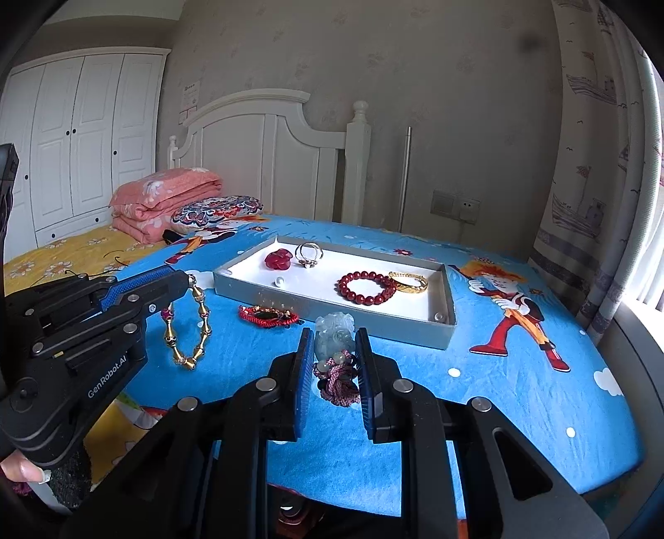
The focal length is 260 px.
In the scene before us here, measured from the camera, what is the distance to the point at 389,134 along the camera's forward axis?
0.850 meters

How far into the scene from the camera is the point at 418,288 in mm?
348

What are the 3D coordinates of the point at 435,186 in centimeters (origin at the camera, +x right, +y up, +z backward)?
(36.8, 31.8, -83.8)

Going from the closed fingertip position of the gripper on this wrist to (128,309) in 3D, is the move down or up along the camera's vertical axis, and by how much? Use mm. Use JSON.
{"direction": "up", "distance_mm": 20}

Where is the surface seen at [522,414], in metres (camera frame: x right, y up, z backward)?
(0.171, -0.128, -0.158)

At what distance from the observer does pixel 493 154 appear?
69.1 cm

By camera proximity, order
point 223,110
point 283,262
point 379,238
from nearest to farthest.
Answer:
point 283,262 < point 379,238 < point 223,110

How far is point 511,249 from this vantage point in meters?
0.768

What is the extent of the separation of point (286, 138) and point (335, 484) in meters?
1.168

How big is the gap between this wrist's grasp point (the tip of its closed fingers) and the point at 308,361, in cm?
3.0

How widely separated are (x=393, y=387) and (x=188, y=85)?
85.67 inches

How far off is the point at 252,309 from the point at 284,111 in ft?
3.384

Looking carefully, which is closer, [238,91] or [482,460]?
[482,460]

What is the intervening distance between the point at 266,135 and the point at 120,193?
956 millimetres

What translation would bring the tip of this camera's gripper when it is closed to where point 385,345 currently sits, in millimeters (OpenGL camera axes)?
(52, -37, -123)

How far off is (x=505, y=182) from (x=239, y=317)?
0.903m

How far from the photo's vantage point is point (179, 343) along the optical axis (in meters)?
0.226

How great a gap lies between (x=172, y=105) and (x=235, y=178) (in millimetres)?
1200

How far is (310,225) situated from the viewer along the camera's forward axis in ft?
2.021

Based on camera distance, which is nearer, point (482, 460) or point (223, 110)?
point (482, 460)

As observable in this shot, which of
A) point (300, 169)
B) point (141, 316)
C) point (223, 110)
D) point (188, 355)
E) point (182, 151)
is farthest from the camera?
point (182, 151)

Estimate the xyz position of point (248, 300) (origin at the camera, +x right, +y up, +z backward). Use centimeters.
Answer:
(-10.3, -3.2, -29.9)

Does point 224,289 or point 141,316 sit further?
point 224,289

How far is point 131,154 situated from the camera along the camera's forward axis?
1489 mm

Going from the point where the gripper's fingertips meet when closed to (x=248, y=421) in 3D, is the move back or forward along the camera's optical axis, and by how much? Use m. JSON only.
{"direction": "back", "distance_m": 0.069}

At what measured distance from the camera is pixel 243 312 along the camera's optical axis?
27.8 cm

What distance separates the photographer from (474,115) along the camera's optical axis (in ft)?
2.199
